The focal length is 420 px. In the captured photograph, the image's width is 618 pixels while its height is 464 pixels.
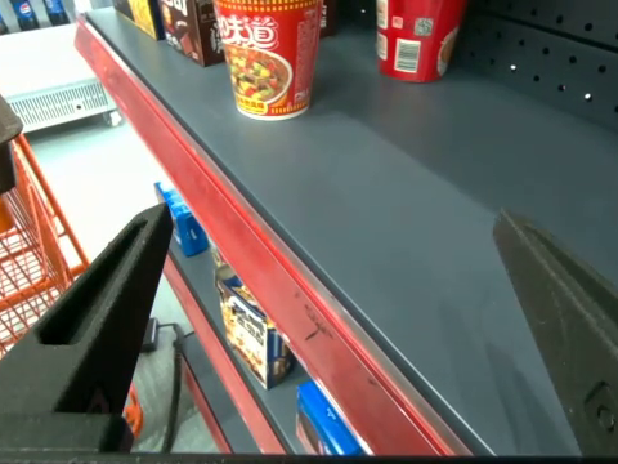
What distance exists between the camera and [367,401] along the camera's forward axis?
0.22m

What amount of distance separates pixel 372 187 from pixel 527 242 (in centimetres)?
20.7

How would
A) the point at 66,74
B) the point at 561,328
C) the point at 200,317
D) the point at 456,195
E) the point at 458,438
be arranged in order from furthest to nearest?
1. the point at 66,74
2. the point at 200,317
3. the point at 456,195
4. the point at 458,438
5. the point at 561,328

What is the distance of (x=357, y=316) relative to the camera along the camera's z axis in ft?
0.77

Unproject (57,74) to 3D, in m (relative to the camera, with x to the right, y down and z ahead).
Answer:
(-1.018, -0.639, 1.685)

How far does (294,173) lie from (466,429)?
20.4cm

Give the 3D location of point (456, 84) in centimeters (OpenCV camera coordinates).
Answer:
(15.0, -15.1, 43.1)

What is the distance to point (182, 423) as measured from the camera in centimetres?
100.8

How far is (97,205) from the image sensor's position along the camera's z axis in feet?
5.05

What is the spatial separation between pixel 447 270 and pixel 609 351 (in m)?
0.18

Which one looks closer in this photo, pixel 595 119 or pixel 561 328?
pixel 561 328

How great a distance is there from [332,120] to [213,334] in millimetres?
440

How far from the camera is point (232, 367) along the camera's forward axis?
63.7 cm

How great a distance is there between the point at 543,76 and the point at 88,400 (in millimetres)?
457

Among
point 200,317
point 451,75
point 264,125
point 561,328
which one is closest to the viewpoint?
point 561,328

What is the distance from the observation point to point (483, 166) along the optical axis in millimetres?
325

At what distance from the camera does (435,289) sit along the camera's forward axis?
9.53 inches

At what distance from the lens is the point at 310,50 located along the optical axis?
0.35 meters

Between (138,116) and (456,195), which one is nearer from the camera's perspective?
(456,195)

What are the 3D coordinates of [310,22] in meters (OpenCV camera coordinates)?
(0.001, -0.165, 0.331)

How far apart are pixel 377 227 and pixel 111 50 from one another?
0.41 meters

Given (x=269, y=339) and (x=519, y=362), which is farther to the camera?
(x=269, y=339)

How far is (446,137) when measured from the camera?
357 millimetres
